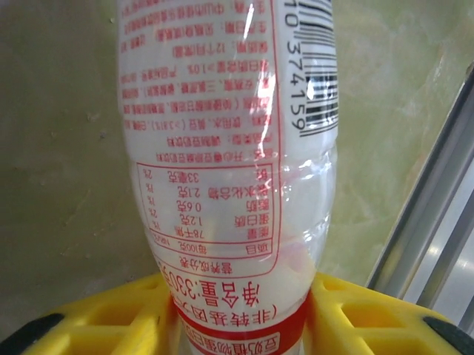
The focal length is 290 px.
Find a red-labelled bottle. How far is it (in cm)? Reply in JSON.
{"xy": [229, 186], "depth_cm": 5.4}
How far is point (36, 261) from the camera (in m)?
0.100
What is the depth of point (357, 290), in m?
0.074
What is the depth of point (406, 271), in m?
0.132
